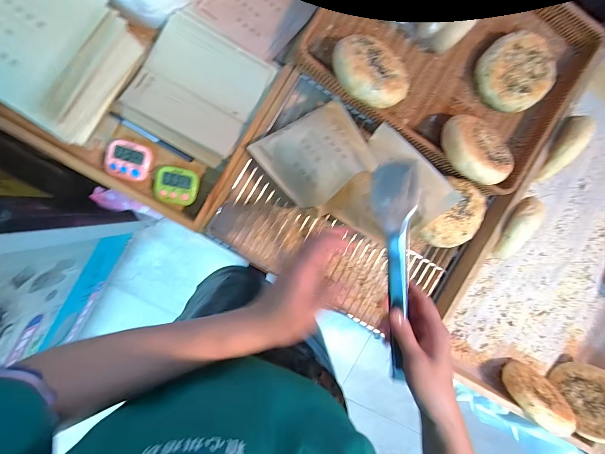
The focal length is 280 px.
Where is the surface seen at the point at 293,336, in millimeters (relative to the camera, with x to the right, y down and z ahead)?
(-9, 109, 280)

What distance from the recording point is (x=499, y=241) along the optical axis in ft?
1.533

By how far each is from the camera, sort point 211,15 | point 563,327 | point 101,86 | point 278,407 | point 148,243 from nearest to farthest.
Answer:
point 278,407 < point 101,86 < point 211,15 < point 563,327 < point 148,243

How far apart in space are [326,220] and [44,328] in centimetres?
95.5

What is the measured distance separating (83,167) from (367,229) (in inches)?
17.22

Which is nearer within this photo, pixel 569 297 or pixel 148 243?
pixel 569 297

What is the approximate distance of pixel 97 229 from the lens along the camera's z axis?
0.748 meters

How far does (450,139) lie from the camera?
41.8 cm

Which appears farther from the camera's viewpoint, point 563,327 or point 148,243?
point 148,243

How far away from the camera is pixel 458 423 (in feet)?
0.954

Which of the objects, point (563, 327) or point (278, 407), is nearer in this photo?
point (278, 407)

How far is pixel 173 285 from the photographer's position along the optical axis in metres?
1.281

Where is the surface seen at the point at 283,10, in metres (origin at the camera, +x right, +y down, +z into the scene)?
(-0.032, -0.360, 0.464)

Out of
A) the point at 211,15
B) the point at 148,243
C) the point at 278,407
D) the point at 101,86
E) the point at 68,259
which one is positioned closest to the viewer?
the point at 278,407

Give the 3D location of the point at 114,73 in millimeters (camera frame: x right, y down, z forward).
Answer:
(-265, -217, 395)

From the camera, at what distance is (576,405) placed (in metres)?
0.517

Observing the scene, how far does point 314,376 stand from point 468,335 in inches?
13.66

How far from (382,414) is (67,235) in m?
1.385

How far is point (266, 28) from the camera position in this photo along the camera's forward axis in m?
0.460

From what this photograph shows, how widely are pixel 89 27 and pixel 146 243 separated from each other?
1056mm

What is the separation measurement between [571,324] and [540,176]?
33.7cm

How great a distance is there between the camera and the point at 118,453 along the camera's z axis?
17.1cm

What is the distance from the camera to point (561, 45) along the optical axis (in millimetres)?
489
